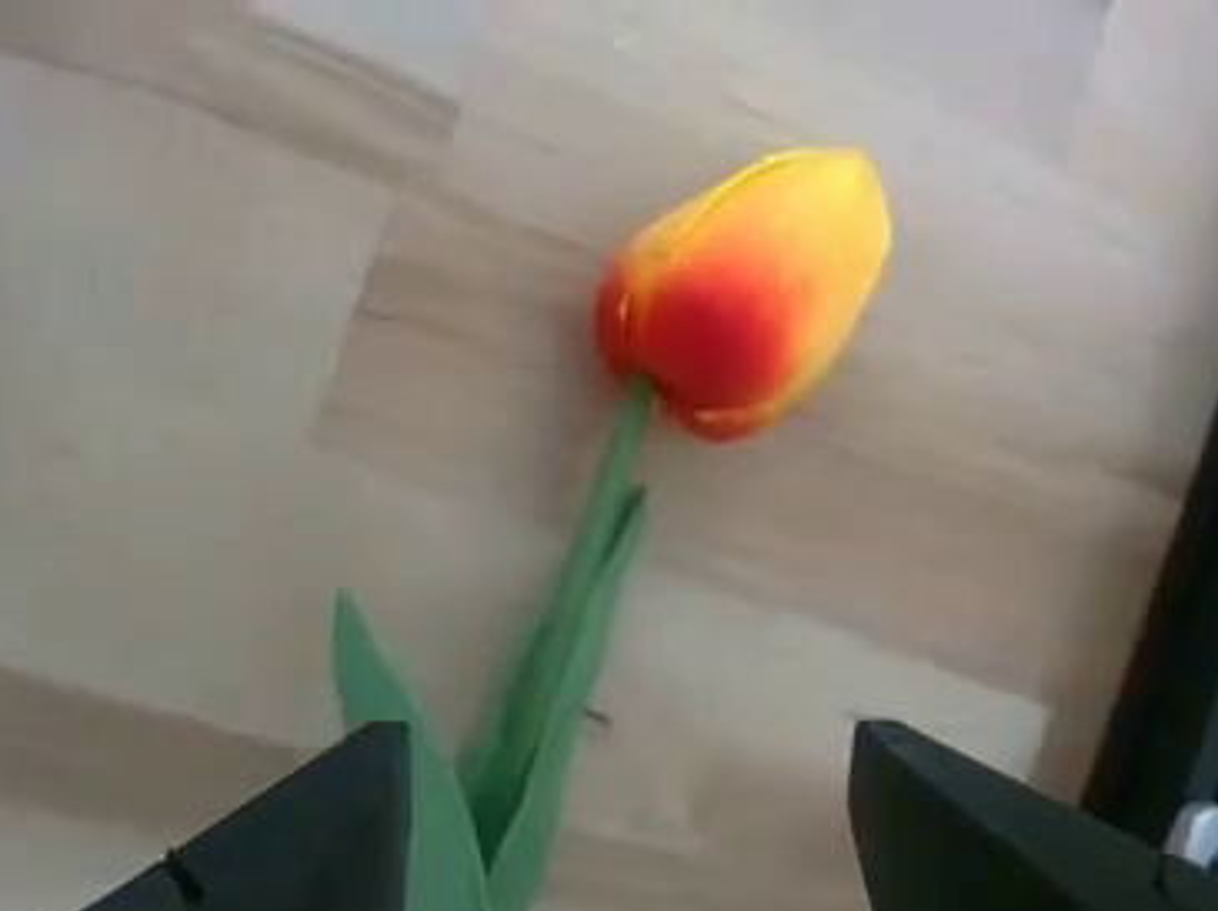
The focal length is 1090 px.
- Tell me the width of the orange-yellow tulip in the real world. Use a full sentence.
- To grasp the orange-yellow tulip, the gripper must open about 3.1 centimetres.
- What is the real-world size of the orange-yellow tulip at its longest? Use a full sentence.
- The longest visible dimension of the orange-yellow tulip is 4.4 centimetres.
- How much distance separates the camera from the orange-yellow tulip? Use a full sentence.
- The camera is separated from the orange-yellow tulip by 15.2 centimetres.
